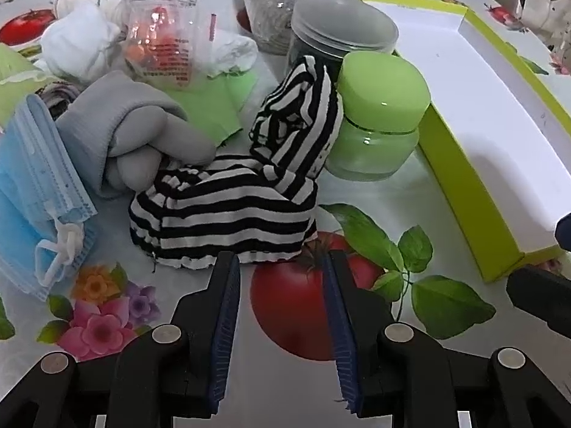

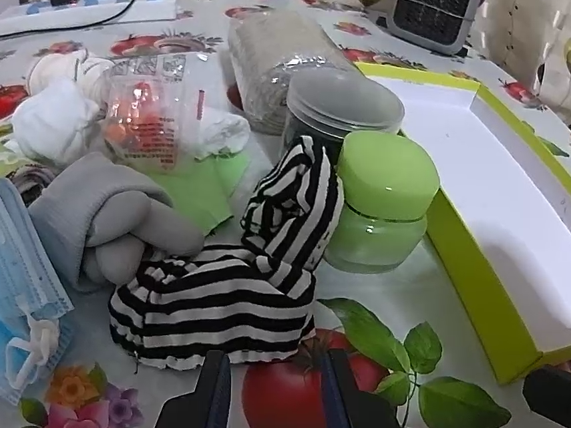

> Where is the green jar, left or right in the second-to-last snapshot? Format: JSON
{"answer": "right"}
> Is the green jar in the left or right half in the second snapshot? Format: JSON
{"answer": "right"}
